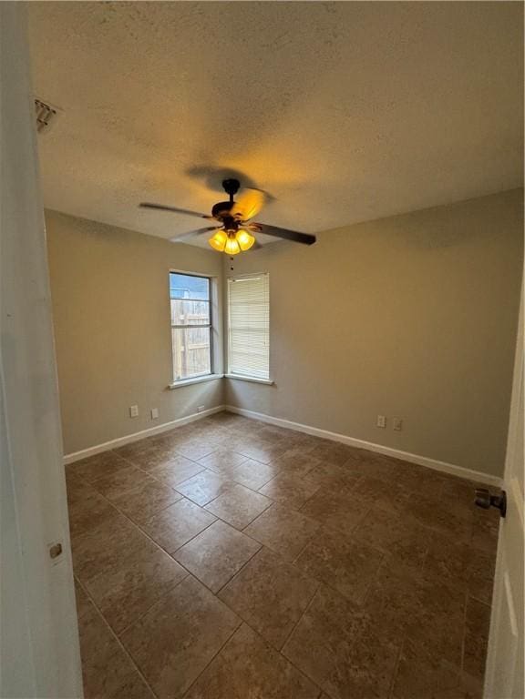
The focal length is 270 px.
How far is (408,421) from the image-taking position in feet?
8.71

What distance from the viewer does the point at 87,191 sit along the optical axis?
6.91 feet

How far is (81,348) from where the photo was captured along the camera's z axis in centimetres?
270

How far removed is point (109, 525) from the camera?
1849mm

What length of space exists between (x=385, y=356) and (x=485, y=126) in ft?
6.01

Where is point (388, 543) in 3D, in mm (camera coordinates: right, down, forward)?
(807, 1244, 1704)

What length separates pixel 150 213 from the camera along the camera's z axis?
2504 mm

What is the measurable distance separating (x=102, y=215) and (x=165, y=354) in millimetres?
1625

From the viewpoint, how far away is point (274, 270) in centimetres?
342

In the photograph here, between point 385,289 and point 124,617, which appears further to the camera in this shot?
point 385,289

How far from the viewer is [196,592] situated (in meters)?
1.40

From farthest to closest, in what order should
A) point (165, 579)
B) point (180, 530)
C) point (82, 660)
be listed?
point (180, 530) > point (165, 579) > point (82, 660)

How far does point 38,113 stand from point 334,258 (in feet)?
8.27

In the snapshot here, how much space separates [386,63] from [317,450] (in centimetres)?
292

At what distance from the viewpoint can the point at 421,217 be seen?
2443 millimetres

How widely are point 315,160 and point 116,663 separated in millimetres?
2751

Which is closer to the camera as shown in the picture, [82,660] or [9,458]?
[9,458]

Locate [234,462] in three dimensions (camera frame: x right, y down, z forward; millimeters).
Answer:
(-279, 1139, 2676)

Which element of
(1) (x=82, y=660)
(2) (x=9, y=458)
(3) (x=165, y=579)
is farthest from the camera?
(3) (x=165, y=579)

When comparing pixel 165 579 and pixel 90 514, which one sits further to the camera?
pixel 90 514

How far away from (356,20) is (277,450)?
302cm

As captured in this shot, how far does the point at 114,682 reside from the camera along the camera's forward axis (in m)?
1.05

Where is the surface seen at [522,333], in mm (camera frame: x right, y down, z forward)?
(638, -39, 654)
